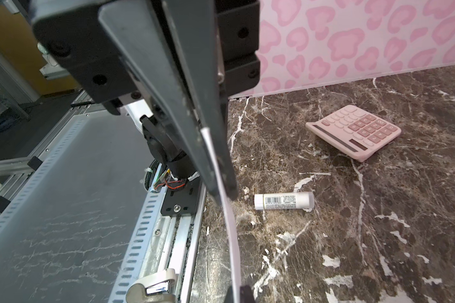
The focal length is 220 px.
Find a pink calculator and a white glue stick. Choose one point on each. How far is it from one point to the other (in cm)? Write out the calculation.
Pink calculator: pixel (352, 129), depth ≈ 41.8 cm
White glue stick: pixel (285, 201), depth ≈ 35.1 cm
Difference across the image ≈ 18.6 cm
Depth difference = 41.8 - 35.1 = 6.7 cm
Total distance = sqrt(difference across the image^2 + depth difference^2) = sqrt(18.6^2 + 6.7^2) = 19.8 cm
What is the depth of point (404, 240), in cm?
30.1
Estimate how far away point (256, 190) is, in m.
0.403
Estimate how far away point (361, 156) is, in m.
0.364
